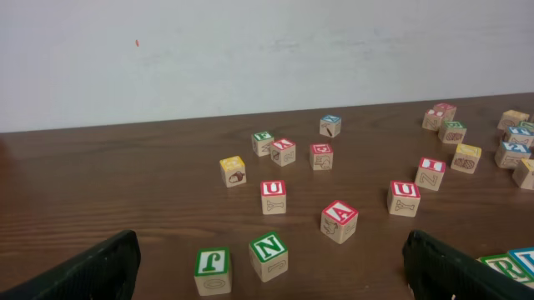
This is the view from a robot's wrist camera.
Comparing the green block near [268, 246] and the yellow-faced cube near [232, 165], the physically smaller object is the green block.
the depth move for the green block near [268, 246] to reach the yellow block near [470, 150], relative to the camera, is farther
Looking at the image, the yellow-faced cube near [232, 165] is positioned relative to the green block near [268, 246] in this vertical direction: up.
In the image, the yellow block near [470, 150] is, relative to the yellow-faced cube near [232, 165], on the right.
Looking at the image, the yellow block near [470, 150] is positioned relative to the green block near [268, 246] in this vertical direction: up.
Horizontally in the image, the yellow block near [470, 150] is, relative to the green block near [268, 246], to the right.
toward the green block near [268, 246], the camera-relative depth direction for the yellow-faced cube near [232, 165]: closer
